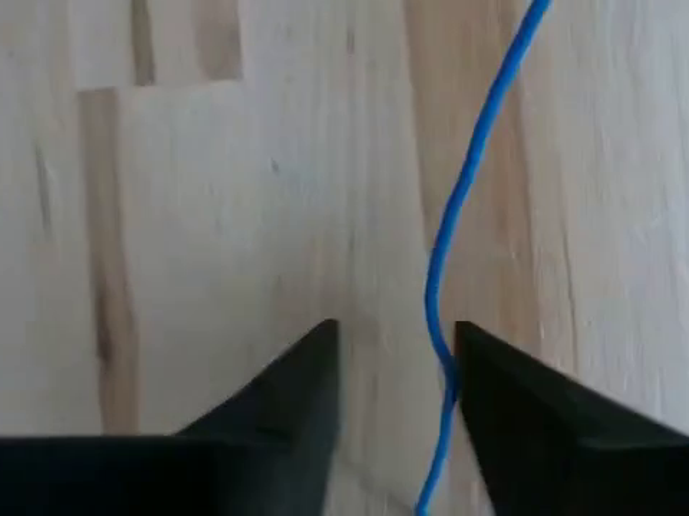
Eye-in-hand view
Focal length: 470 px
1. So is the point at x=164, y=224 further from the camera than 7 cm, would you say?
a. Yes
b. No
a
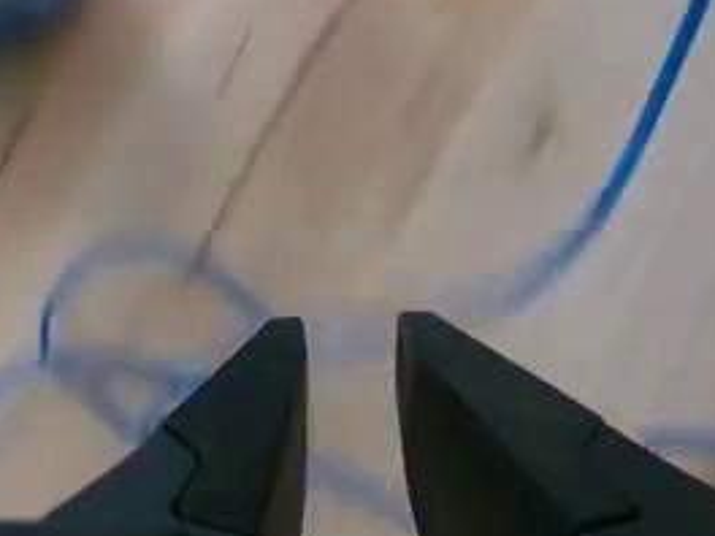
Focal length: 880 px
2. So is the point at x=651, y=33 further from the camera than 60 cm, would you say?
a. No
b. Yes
a
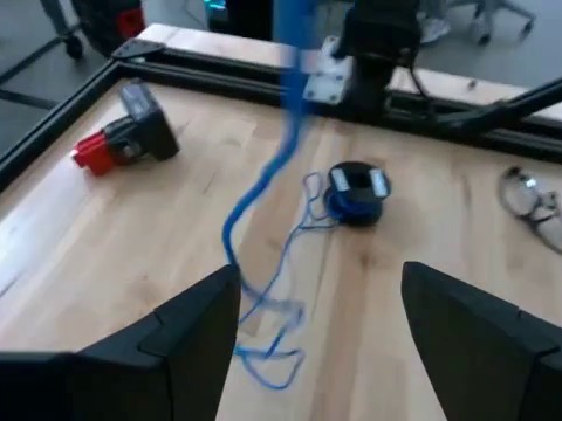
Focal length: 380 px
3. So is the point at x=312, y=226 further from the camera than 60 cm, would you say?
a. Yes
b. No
b
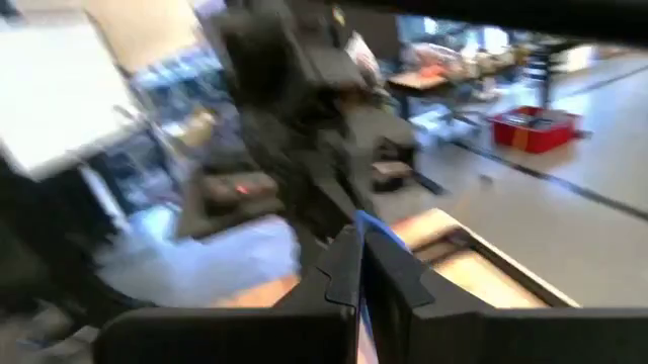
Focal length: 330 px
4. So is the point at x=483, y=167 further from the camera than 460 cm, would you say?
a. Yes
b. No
b
